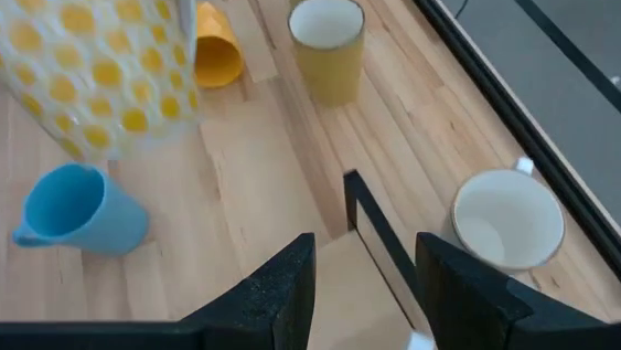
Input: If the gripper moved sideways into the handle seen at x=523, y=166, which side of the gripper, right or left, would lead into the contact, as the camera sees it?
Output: right
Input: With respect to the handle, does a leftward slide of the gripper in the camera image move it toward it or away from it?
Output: away from it
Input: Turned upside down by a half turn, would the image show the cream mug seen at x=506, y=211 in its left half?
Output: yes
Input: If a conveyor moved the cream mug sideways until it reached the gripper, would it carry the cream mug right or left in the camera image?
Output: left
